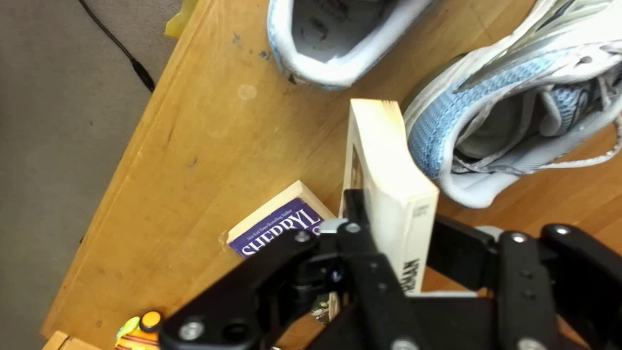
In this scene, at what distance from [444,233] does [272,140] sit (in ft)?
0.749

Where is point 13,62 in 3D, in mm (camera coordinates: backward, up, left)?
(-1109, 353, 932)

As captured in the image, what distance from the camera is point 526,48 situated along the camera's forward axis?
0.205 m

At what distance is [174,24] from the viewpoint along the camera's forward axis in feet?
1.834

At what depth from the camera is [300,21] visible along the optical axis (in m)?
0.257

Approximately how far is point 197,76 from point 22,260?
1.753 meters

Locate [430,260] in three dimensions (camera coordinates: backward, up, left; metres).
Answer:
(-0.134, -0.032, -0.044)

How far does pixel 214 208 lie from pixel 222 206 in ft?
0.033

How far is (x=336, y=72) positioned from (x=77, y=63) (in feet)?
3.916

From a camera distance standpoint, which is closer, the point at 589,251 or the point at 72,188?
the point at 589,251

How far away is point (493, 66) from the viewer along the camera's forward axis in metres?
0.218

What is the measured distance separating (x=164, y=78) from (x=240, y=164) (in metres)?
0.102

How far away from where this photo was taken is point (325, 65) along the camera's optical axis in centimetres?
20.1

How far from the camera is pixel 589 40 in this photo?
18.4 centimetres

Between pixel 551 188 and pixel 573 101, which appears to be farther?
pixel 551 188

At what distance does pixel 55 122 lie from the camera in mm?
1198

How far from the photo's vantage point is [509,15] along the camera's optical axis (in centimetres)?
26.6

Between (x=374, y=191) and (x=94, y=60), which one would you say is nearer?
(x=374, y=191)

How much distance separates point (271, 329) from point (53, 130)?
4.681 feet

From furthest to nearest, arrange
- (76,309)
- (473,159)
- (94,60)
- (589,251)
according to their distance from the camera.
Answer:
(94,60) > (76,309) > (473,159) > (589,251)

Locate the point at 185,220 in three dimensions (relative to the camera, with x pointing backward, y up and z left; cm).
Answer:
(-39.0, -4.8, 14.0)

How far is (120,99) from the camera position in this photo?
113.9cm

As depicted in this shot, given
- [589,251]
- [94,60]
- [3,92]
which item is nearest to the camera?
[589,251]
